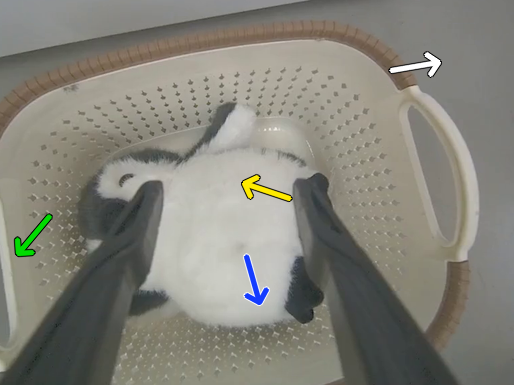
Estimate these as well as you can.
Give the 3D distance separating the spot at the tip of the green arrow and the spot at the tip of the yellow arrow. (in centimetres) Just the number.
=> 17
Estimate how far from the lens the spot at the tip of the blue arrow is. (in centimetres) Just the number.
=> 24
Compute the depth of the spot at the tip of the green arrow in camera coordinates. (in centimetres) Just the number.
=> 22
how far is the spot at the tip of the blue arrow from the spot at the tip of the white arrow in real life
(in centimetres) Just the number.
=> 36
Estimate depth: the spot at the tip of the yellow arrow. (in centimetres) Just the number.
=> 24
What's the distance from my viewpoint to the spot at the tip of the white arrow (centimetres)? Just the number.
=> 40
